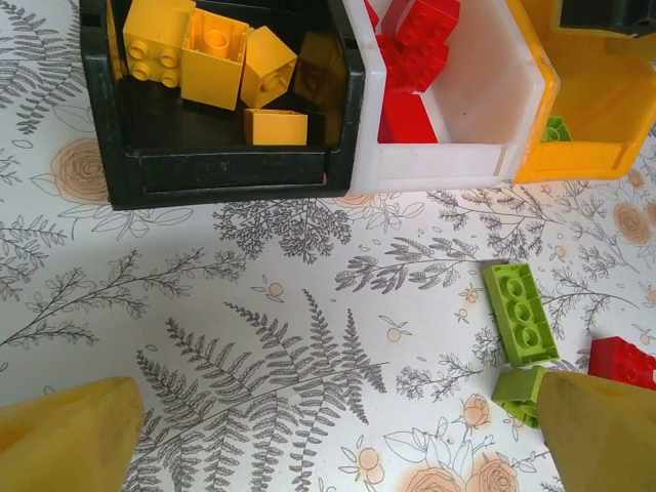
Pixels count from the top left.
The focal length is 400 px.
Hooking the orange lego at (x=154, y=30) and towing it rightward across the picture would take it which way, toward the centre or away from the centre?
toward the centre
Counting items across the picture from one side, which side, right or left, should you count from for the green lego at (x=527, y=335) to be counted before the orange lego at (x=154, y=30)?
right
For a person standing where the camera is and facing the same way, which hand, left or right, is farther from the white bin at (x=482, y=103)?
left
